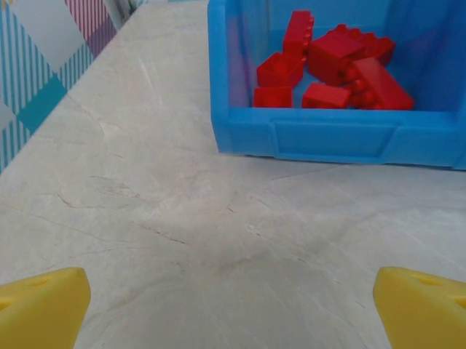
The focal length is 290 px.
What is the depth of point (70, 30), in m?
0.41
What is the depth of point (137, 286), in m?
0.18
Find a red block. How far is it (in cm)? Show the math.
Location: (319, 96)
Opposite edges: (304, 95), (349, 96)
Span in the image = √((349 − 304)² + (96 − 95)²) = 45 px
Real span ≈ 3.3 cm
Depth = focal length × real span ÷ span in the image = 290 × 3.3 ÷ 45 = 21.3 cm
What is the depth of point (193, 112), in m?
0.28
